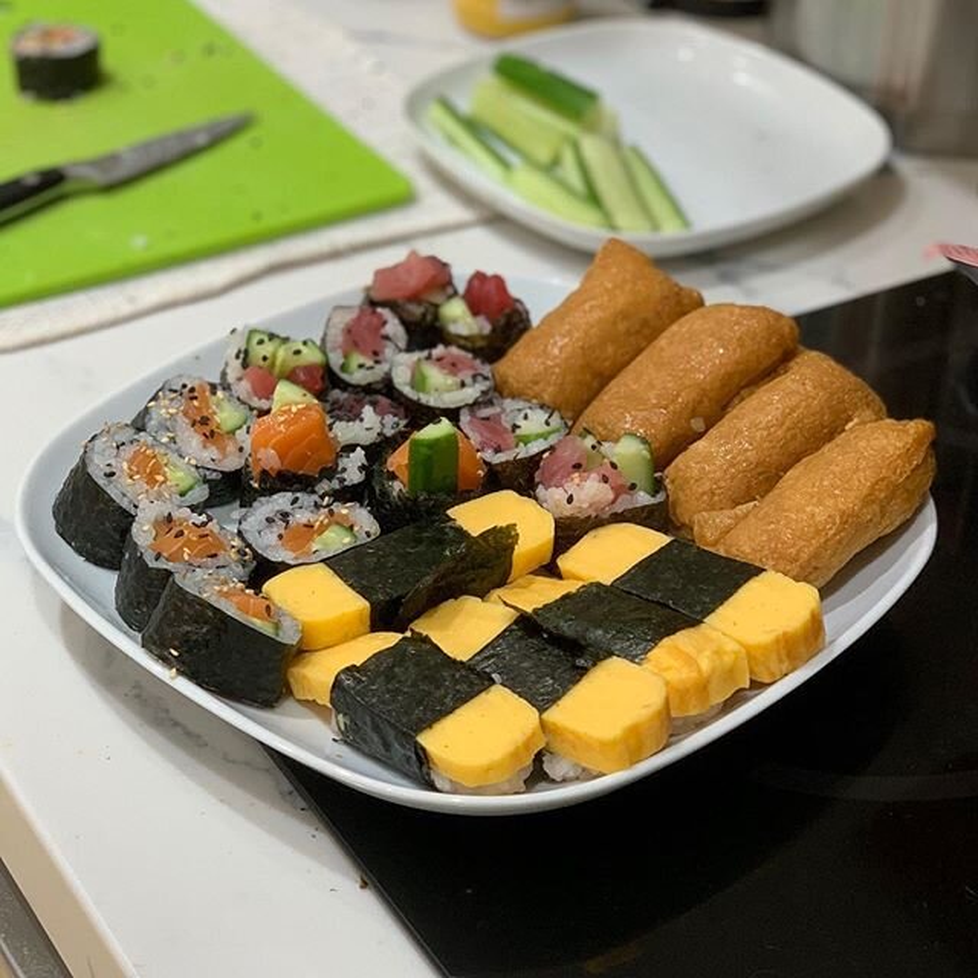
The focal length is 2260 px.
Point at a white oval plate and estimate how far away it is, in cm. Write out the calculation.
Position in the image: (300, 718)
Endpoints: (25, 543), (842, 650)
Span in the image = √((842 - 25)² + (650 - 543)²) = 824 px
Real span ≈ 24.2 cm
Distance = focal length × real span / span in the image = 2260 × 24.2 / 824 = 66.4 cm
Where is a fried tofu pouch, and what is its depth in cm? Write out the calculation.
Position in the image: (838, 501)
Endpoints: (743, 560), (932, 437)
Span in the image = √((932 - 743)² + (560 - 437)²) = 225 px
Real span ≈ 6.7 cm
Distance = focal length × real span / span in the image = 2260 × 6.7 / 225 = 67.3 cm
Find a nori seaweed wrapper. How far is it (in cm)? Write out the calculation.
Position in the image: (424, 569)
Endpoints: (347, 582), (512, 550)
Span in the image = √((512 - 347)² + (582 - 550)²) = 168 px
Real span ≈ 4.8 cm
Distance = focal length × real span / span in the image = 2260 × 4.8 / 168 = 64.6 cm
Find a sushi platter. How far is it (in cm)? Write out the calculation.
Position in the image: (483, 524)
Endpoints: (25, 540), (934, 517)
Span in the image = √((934 - 25)² + (540 - 517)²) = 909 px
Real span ≈ 26.9 cm
Distance = focal length × real span / span in the image = 2260 × 26.9 / 909 = 66.9 cm
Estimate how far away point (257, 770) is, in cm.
64.6
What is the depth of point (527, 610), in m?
0.638
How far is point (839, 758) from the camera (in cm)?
64.8
